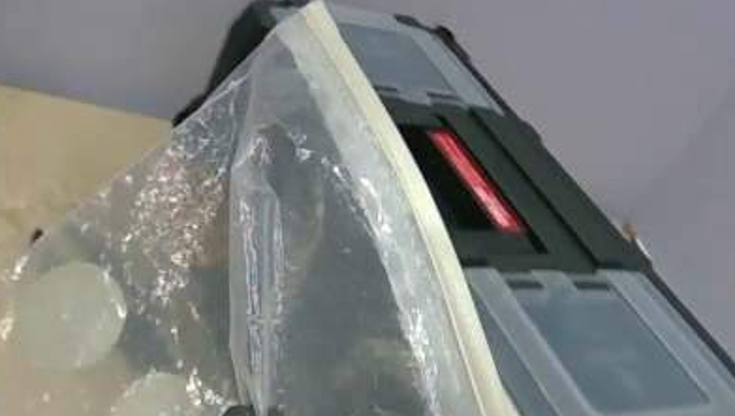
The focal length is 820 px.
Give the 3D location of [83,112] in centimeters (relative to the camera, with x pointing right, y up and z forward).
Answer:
(-26.6, 9.0, 73.9)

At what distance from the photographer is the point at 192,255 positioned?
0.560ft

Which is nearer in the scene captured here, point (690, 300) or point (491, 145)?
point (491, 145)

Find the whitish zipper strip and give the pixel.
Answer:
(437,241)

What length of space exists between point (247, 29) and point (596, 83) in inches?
17.96

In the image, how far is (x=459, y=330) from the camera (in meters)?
0.146

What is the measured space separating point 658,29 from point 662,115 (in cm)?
10.8

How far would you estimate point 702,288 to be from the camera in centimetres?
87.7

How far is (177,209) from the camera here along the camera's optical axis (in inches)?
6.95

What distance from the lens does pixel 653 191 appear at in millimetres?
973

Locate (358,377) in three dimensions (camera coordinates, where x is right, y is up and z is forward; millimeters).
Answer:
(-2, -31, 150)

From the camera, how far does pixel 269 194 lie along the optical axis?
16.7 centimetres

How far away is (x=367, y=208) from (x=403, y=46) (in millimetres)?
439

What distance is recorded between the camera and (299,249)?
0.161m

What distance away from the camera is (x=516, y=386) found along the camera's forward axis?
34.1 centimetres

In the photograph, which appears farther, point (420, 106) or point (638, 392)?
point (420, 106)

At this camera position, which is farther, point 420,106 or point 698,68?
point 698,68
